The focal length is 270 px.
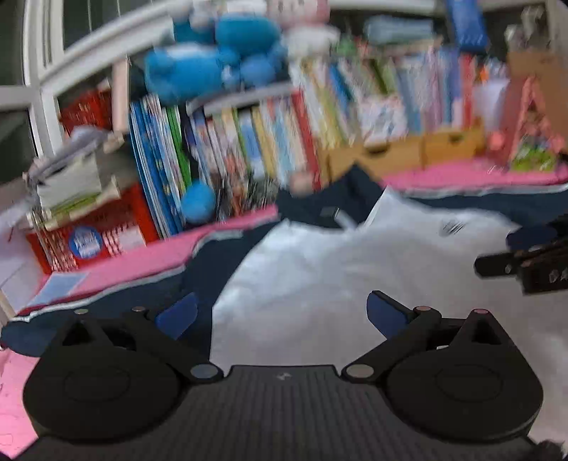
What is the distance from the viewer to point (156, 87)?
0.41 meters

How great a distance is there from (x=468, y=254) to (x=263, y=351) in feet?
0.77

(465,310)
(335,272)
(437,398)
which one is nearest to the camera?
(437,398)

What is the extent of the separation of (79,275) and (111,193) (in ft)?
0.83

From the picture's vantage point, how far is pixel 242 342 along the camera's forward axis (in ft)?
0.73

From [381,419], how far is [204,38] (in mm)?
574

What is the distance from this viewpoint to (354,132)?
0.54m

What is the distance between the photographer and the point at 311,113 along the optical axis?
49.8 cm

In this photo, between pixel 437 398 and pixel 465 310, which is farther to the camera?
pixel 465 310

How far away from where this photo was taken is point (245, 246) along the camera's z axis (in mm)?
382

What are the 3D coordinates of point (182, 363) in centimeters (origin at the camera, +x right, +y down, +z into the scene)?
(-2.7, 3.6, 6.2)

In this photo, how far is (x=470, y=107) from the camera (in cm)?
50.8

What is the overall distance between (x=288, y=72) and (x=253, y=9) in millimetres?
160

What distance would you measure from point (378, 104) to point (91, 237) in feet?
2.12

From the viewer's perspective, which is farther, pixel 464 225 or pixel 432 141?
pixel 432 141

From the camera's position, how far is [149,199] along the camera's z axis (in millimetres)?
450

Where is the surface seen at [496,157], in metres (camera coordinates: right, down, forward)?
(0.532, -0.184, 0.481)

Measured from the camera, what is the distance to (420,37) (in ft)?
1.51

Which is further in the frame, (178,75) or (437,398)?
(178,75)

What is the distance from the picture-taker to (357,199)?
1.404 feet

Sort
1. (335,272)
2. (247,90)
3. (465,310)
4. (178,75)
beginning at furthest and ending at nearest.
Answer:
(247,90) > (178,75) > (335,272) > (465,310)

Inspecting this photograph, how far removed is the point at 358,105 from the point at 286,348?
0.49 meters

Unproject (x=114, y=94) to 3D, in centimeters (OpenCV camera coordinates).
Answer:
(-31.8, -25.7, 37.7)
